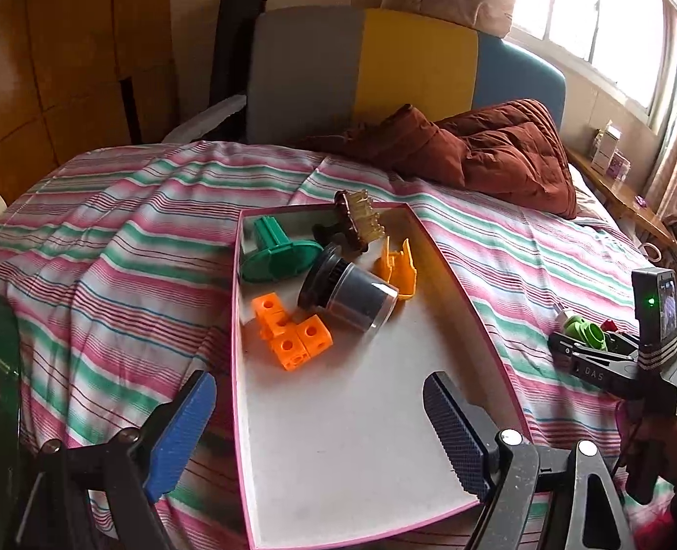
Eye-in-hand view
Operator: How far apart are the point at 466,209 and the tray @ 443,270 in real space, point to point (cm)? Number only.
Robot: 19.2
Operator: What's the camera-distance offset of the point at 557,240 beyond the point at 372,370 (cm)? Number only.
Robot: 18.9
